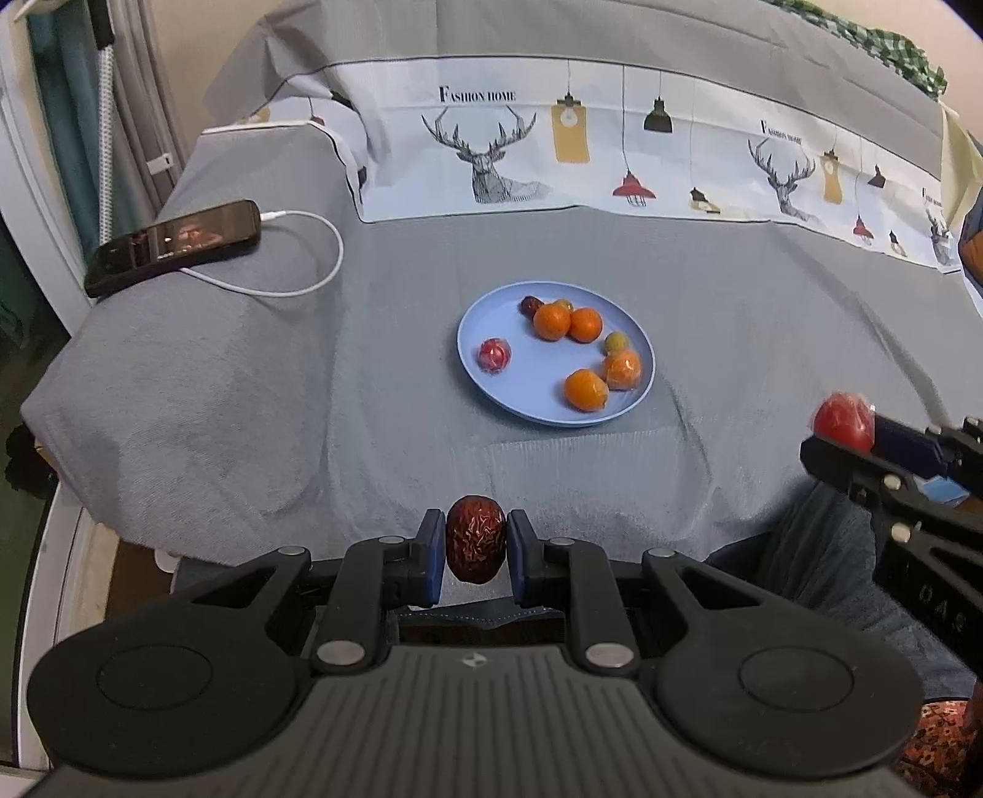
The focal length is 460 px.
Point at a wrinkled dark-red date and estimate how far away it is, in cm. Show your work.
Pixel: (475, 547)
Edges: (476, 495), (476, 584)
Size in pixels = 584 - 495 = 89 px
Physical size: about 2.9 cm
Depth = focal length * physical size / size in pixels = 460 * 2.9 / 89 = 15.0 cm
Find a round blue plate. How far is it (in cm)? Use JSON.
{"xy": [492, 326], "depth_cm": 47.7}
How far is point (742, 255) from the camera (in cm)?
60.4
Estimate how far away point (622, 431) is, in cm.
40.9
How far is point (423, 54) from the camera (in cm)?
56.6
